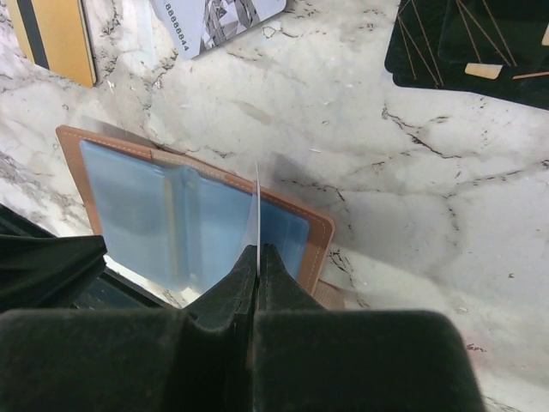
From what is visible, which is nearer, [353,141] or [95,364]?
[95,364]

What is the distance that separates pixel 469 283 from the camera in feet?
0.434

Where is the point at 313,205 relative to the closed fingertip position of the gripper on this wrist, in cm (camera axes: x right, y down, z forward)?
(2.2, -2.1, 0.1)

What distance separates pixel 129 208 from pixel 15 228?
265 mm

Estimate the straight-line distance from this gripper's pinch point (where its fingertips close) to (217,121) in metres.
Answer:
0.062

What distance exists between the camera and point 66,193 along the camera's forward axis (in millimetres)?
265

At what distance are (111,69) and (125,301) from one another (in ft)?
0.766

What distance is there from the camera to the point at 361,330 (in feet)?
0.106

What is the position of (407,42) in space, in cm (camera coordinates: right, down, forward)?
(3.9, -4.9, 9.9)

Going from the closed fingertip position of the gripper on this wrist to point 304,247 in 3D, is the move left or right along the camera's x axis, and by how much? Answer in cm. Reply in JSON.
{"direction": "right", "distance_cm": 1.9}

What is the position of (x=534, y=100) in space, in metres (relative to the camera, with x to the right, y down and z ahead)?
(0.071, -0.029, 0.092)

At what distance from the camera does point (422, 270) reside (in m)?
0.140

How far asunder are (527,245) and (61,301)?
19.7cm

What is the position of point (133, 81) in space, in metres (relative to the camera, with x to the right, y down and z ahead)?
(-0.071, -0.062, 0.166)

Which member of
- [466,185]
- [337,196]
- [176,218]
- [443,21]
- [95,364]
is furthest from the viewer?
[176,218]

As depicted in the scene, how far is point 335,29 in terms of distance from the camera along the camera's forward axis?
0.109 m

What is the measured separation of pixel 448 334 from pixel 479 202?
99 mm

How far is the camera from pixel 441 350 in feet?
0.102

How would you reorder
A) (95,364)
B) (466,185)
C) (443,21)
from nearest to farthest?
1. (95,364)
2. (443,21)
3. (466,185)

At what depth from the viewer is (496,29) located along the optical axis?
0.285 feet

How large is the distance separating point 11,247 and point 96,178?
56mm

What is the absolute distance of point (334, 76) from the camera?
4.60 inches

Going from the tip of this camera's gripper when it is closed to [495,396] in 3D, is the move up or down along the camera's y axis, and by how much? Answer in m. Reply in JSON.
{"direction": "down", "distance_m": 0.069}

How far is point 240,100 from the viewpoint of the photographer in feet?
0.462

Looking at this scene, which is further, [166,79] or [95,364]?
[166,79]

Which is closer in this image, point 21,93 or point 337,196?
point 337,196

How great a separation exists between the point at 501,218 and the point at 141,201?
171 mm
